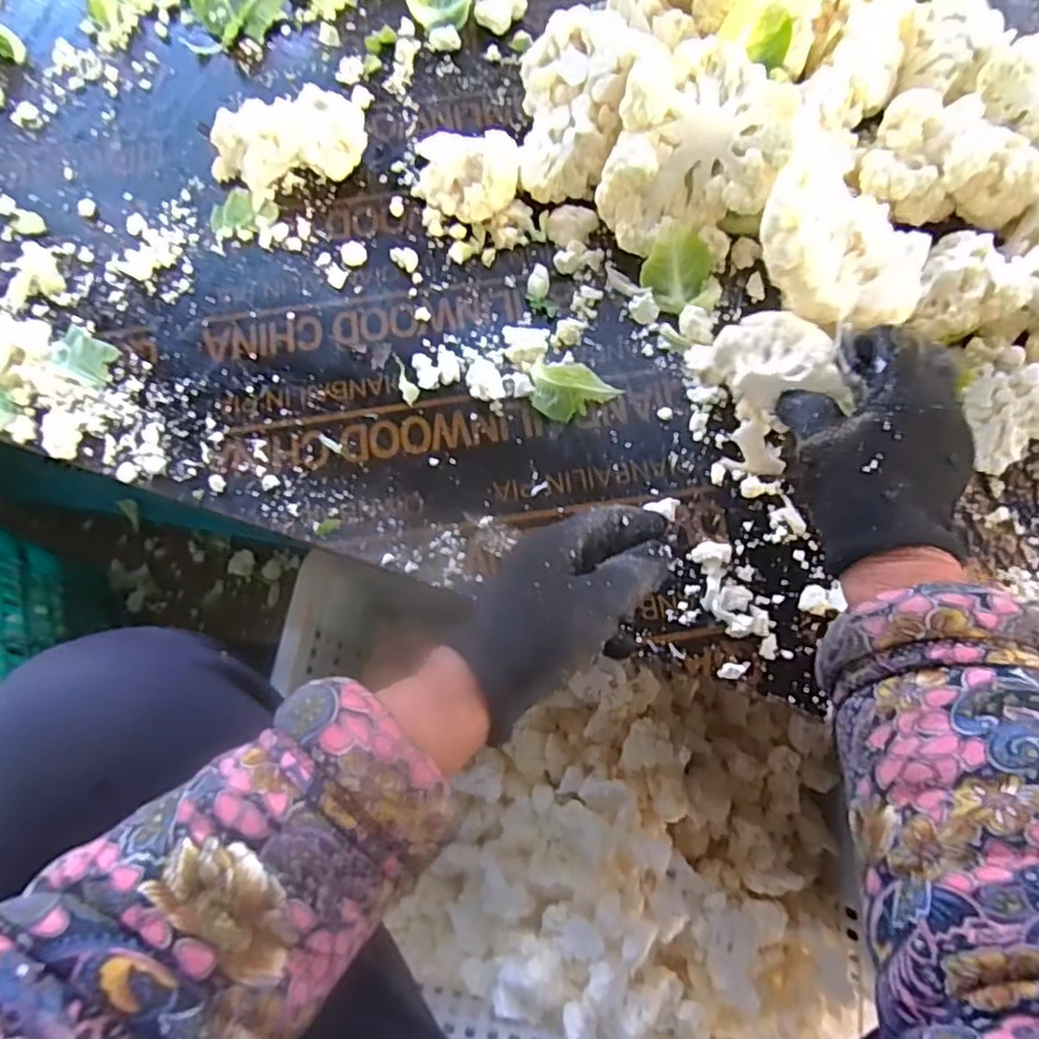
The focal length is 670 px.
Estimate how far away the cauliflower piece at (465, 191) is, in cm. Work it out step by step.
Endpoints: (473, 136), (473, 254)
Physical span ≈ 9.1 cm
Span in the image = 254 − 136 = 118 px
Distance from the camera = focal length × physical span / span in the image = 670 × 9.1 / 118 = 51.7 cm
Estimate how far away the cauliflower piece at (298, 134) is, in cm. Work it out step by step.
Endpoints: (211, 168), (367, 133)
Physical span ≈ 12.8 cm
Span in the image = √((367 − 211)² + (168 − 133)²) = 160 px
Distance from the camera = focal length × physical span / span in the image = 670 × 12.8 / 160 = 53.6 cm
